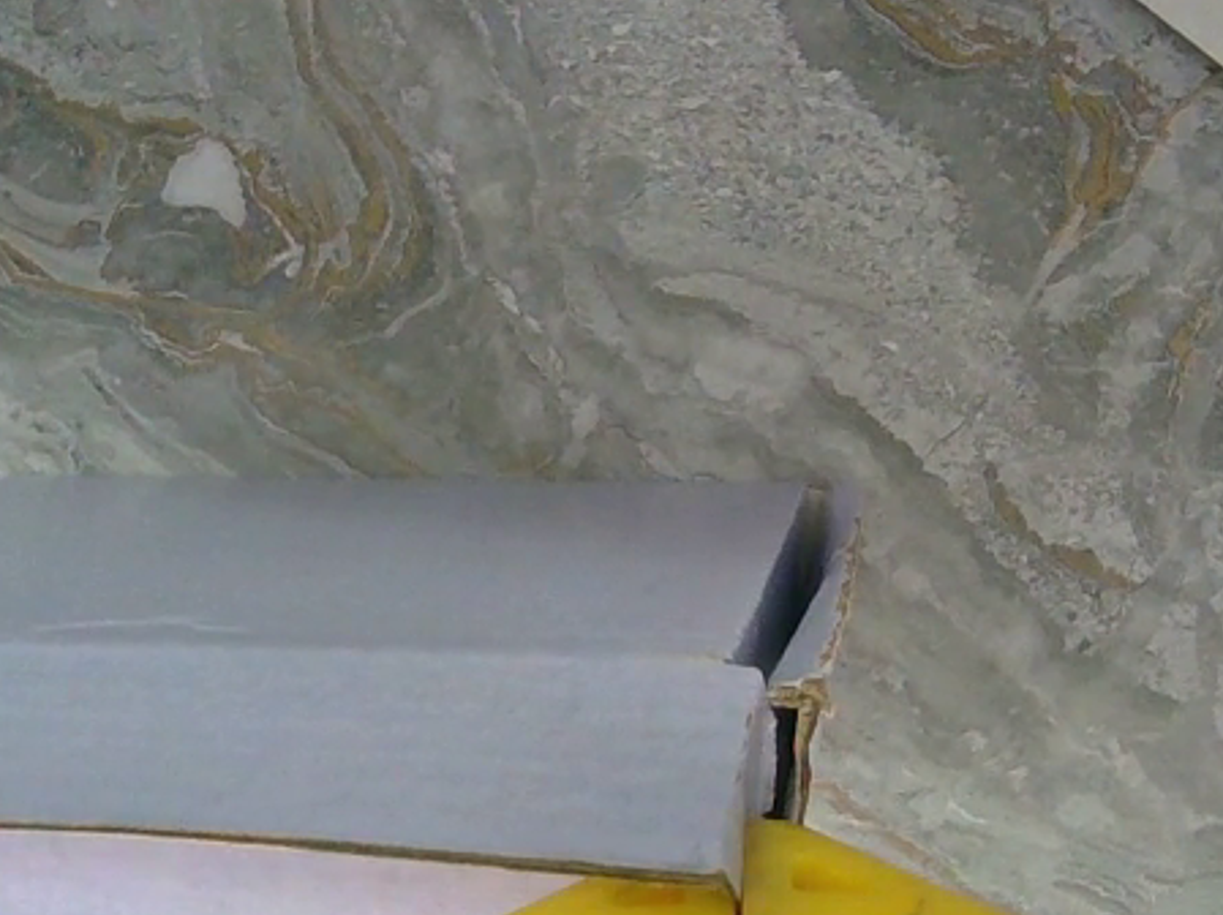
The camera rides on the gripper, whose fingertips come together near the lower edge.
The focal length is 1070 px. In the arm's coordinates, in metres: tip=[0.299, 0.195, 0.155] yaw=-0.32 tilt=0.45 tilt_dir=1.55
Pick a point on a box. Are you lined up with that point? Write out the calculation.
Box: at (499, 720)
Going straight down, the gripper lands at: (824, 639)
Gap right in the picture ≈ -0.019 m
Gap up in the picture ≈ 0.016 m, ignoring height (the point only appears below the landing spot because of the viewpoint)
Picture right, in the arm's axes = (cos(yaw), sin(yaw)) = (cos(-0.32), sin(-0.32)) = (0.949, -0.315)
Picture up, in the arm's axes = (-sin(yaw), cos(yaw)) = (0.315, 0.949)
Move = gap right × picture right + gap up × picture up = -0.019 × (0.949, -0.315) + 0.016 × (0.315, 0.949) = (-0.013, 0.021) m
New position = tip + move = (0.299, 0.195) + (-0.013, 0.021) = (0.286, 0.216) m
Length of the move = √((-0.013)² + 0.021²) = 0.025 m
Lined up (within 0.02 m)? 0.025 ≥ 0.02, so no
